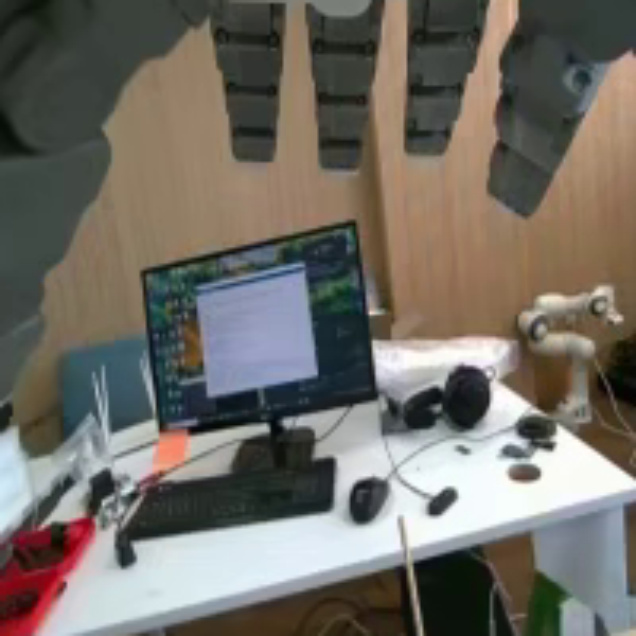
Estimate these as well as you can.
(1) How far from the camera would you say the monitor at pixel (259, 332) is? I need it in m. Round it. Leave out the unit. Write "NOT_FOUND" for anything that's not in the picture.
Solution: 1.06
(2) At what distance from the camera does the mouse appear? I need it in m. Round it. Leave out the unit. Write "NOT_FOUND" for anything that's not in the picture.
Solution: 0.79
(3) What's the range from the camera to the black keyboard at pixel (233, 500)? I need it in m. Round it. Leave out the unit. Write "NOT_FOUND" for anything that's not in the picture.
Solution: 0.91
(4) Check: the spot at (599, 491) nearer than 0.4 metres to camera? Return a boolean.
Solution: False
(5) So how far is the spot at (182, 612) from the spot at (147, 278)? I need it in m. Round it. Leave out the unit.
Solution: 0.62
